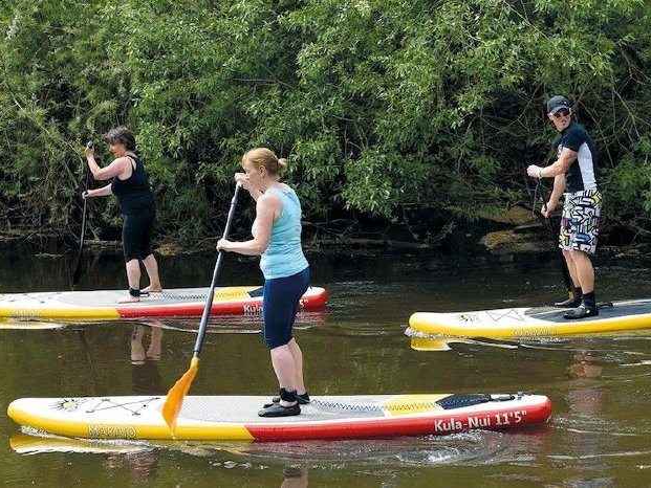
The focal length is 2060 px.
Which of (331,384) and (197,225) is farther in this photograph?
(197,225)

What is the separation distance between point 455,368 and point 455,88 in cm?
863

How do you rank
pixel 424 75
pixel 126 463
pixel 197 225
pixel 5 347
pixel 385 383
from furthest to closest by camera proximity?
pixel 197 225, pixel 424 75, pixel 5 347, pixel 385 383, pixel 126 463

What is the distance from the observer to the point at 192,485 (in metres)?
10.0

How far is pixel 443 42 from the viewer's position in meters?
20.5

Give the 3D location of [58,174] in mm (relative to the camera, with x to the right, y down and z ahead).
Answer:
(-3629, -946, 27990)

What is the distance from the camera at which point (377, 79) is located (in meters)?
21.5

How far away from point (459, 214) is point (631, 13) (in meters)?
4.48

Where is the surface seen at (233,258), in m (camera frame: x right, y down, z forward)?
(-1.17, 0.18, 26.20)

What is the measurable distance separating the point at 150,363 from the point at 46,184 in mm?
13223

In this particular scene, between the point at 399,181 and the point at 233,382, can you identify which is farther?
the point at 399,181

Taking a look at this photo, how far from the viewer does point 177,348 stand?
16048mm

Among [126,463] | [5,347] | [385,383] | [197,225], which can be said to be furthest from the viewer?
[197,225]

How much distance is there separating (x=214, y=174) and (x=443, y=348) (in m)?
10.1

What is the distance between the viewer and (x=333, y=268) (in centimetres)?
2376

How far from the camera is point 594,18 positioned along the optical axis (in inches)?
831

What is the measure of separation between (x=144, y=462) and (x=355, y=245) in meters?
16.3

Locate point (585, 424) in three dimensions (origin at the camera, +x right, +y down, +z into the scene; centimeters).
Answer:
(143, 99, 1133)

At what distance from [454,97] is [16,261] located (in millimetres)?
7774

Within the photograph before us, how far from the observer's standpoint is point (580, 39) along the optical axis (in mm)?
20288

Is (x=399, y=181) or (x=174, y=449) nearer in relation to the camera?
(x=174, y=449)

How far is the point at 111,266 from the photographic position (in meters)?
25.5

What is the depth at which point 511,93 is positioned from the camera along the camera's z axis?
23.7m
